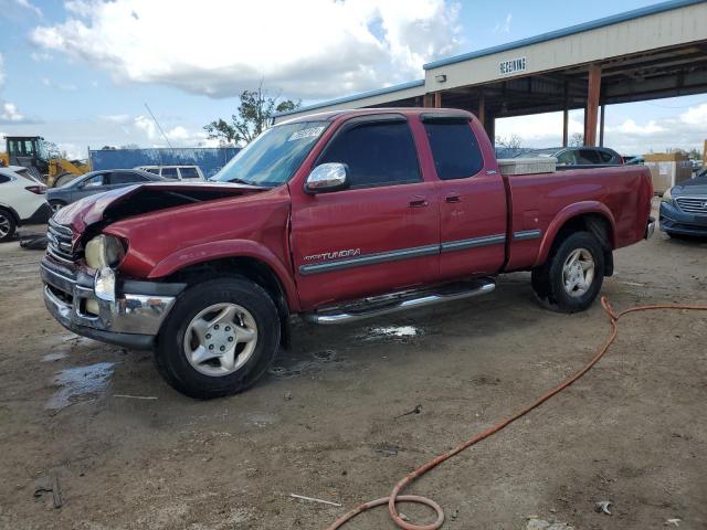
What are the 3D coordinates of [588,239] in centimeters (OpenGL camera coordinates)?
(242, 27, -582)

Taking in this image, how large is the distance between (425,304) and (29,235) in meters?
11.3

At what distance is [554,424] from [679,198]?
27.8 feet

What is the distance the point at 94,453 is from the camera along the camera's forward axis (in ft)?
10.6

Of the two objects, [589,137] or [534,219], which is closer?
[534,219]

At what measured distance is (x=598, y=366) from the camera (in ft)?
14.5

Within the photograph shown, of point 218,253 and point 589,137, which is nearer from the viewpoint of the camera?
point 218,253

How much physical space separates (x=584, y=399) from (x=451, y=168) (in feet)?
7.17

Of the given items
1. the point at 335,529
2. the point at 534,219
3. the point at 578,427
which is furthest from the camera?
the point at 534,219

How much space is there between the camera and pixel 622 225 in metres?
6.12

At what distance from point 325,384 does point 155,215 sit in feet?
5.58

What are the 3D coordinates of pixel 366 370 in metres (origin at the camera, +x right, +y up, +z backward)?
(0.10, -0.83, -4.45)

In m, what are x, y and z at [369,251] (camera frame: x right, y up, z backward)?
(0.12, 0.11, -4.35)

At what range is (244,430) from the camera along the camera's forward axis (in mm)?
3484

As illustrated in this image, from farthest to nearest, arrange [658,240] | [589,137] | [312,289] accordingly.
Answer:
1. [589,137]
2. [658,240]
3. [312,289]

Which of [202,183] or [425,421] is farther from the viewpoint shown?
[202,183]

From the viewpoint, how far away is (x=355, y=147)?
14.7ft

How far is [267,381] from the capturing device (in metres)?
4.23

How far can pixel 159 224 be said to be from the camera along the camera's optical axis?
3598 mm

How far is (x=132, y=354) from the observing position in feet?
16.0

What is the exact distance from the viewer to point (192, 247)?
3650 mm

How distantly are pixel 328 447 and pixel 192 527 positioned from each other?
3.02 feet

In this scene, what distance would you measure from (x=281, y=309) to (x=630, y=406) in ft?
8.09
